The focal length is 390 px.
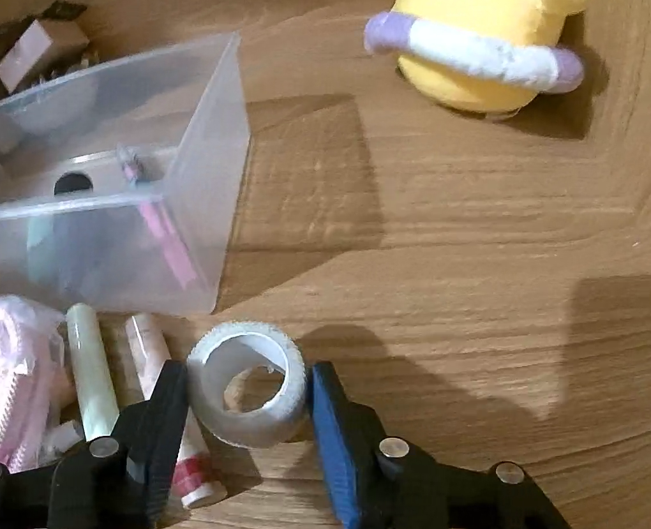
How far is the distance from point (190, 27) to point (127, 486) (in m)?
0.391

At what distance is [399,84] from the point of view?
31.3 centimetres

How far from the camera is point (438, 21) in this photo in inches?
7.83

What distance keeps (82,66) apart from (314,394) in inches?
13.92

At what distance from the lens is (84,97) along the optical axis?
0.748 feet

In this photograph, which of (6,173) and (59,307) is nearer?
(59,307)

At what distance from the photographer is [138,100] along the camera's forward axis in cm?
23.7

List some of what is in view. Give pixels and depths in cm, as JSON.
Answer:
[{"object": "yellow bunny plush", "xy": [482, 13], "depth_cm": 18.6}, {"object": "white tape roll", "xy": [249, 392], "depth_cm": 14.4}]

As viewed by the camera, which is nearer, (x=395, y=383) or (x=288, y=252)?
(x=395, y=383)

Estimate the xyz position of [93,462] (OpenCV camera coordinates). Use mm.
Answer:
(-44, 40, 60)

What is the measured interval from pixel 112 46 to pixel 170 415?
1.304ft

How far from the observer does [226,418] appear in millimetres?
105

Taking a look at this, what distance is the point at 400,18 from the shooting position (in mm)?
209

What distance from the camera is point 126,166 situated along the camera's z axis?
9.38 inches

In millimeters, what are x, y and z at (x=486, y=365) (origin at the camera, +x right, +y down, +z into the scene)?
(66, 39, 147)

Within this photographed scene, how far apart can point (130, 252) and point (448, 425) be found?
136 millimetres

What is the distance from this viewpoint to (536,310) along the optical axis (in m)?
0.162
